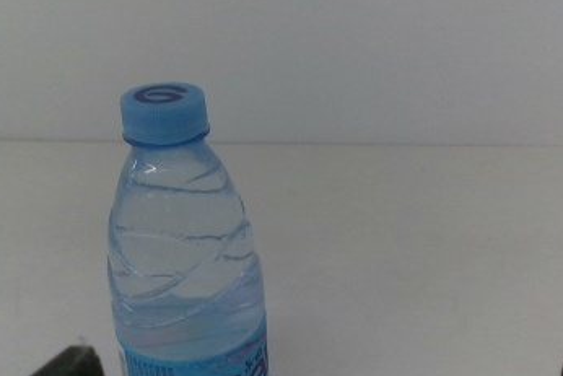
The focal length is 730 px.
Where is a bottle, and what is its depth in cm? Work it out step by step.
Pixel: (186, 285)
Edge pixels: (109, 278), (257, 260)
Span in the image = √((257 − 109)² + (278 − 260)²) = 149 px
Actual span ≈ 6.4 cm
Depth = focal length × actual span / span in the image = 730 × 6.4 / 149 = 31.4 cm
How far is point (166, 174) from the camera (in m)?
0.27
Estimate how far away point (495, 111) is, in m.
0.62
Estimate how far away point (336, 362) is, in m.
0.39
